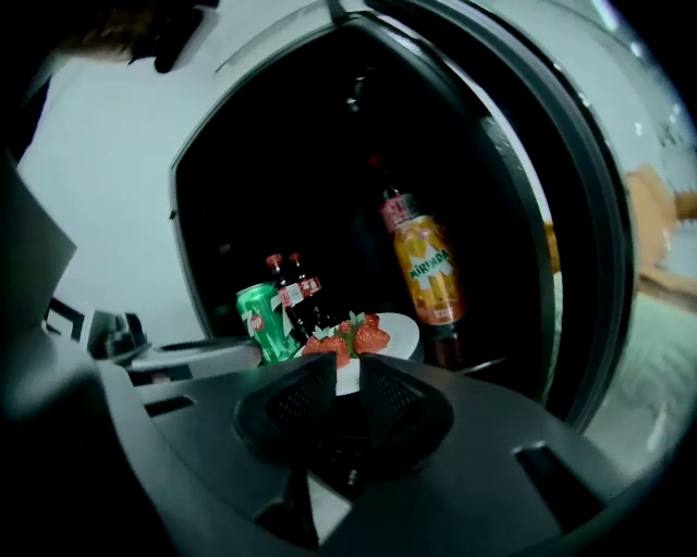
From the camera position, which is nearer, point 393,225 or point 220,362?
point 220,362

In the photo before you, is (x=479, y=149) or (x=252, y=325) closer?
(x=479, y=149)

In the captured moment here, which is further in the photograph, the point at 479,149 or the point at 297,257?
the point at 297,257

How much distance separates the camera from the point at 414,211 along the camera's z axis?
0.198 meters

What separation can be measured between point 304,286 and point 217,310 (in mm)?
142

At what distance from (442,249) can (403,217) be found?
0.081 metres

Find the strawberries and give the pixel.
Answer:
(359,338)

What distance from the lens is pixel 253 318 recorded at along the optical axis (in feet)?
0.640

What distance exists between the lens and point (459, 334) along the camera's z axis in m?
0.151

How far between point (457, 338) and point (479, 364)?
0.185 ft

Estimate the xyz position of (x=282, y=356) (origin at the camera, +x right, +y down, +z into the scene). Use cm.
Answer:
(-9.0, 11.0, 20.2)

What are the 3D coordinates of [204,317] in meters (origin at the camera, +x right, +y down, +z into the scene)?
(-0.192, 0.055, 0.173)

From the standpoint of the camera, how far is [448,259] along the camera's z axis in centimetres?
14.6

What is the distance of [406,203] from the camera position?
7.90 inches

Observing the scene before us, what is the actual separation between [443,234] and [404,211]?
75 mm

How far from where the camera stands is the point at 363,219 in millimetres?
358

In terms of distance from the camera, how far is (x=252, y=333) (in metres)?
0.194

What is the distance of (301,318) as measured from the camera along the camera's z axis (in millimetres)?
247

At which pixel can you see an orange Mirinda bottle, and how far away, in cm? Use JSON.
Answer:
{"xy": [427, 273], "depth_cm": 15.3}
